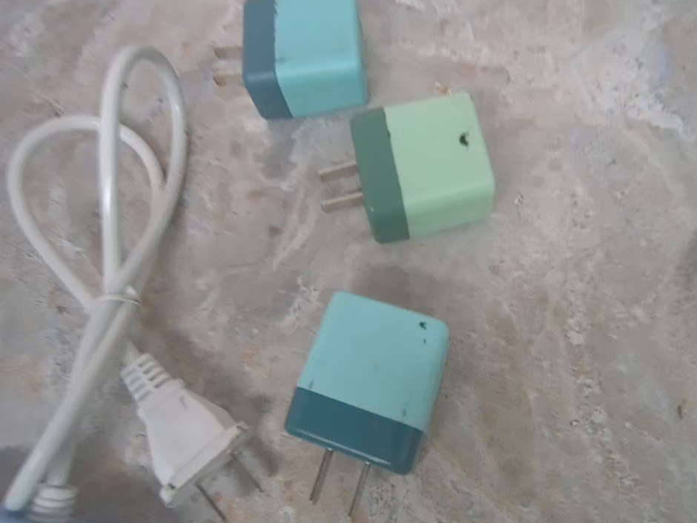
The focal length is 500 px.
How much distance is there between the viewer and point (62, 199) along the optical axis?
0.23 meters

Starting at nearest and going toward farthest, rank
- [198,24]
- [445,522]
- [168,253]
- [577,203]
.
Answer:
[445,522], [577,203], [168,253], [198,24]

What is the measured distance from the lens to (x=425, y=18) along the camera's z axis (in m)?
0.22

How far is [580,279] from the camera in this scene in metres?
0.17

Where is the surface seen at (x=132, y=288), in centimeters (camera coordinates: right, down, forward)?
(-7.4, 1.0, 18.5)

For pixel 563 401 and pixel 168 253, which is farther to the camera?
pixel 168 253

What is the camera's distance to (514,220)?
0.602 ft

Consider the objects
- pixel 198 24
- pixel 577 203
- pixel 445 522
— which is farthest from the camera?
pixel 198 24

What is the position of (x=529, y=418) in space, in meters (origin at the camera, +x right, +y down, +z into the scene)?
(0.061, 0.050, 0.160)

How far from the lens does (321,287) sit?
19.1 cm

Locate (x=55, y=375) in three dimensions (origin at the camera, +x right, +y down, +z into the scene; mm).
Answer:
(-109, 41, 201)

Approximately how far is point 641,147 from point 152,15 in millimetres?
229

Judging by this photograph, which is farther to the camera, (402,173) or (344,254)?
(344,254)

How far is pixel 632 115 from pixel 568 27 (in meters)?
0.05

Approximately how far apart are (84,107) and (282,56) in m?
0.11

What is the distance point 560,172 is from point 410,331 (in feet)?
0.29

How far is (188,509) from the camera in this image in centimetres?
17.2

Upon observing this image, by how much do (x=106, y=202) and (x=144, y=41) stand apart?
0.11 metres

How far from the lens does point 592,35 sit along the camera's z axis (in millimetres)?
203

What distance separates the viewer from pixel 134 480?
179mm

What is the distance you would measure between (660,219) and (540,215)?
0.04 metres

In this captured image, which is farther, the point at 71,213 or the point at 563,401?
the point at 71,213

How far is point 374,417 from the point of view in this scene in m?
0.14
